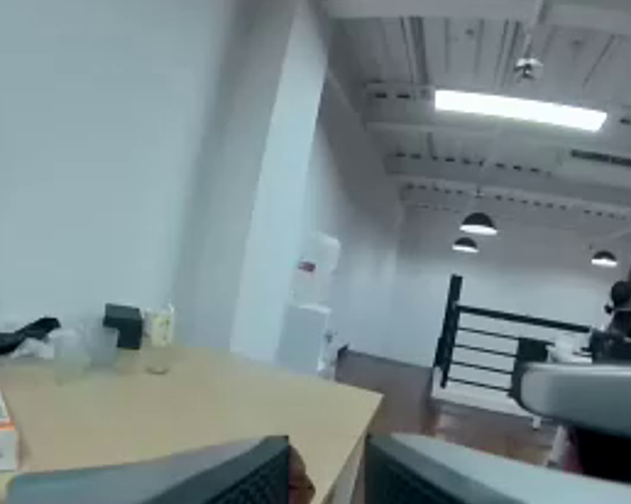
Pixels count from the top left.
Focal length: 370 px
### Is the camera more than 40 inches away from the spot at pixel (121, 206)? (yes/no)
yes

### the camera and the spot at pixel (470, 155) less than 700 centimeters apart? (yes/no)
yes

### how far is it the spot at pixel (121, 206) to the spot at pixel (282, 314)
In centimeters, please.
118.8 centimeters

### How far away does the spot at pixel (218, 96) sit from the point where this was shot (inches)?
67.3 inches

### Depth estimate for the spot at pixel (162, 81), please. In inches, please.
53.5 inches

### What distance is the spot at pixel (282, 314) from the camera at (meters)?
2.200 meters

